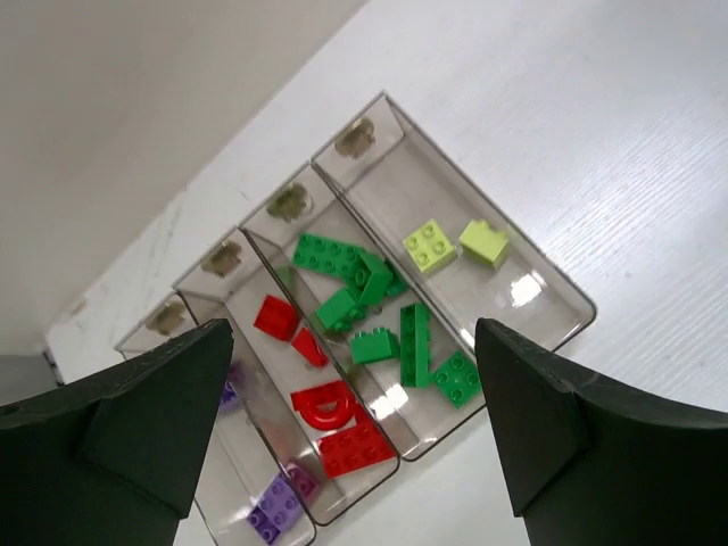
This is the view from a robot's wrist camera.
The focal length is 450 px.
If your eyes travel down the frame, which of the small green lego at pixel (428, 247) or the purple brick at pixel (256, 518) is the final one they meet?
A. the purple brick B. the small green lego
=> A.
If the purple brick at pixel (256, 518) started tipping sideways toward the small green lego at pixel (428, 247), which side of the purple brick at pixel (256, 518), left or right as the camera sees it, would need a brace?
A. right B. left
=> A.
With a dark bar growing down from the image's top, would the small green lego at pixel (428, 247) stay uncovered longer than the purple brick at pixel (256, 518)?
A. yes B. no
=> B.
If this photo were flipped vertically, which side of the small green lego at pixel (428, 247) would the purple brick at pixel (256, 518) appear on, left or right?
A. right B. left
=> B.
